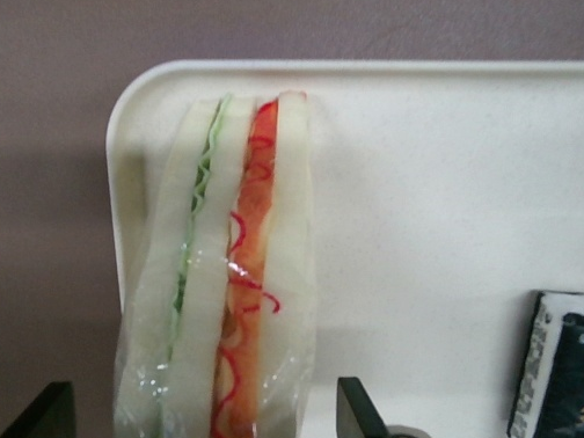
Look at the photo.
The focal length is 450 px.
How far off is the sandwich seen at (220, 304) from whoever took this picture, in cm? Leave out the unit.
12.6
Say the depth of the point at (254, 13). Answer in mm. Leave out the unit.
176
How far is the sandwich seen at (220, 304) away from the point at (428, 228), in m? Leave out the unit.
0.106
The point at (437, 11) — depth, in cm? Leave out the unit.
17.5
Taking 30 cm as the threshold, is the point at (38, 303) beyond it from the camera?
no
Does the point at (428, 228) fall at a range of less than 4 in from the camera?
no
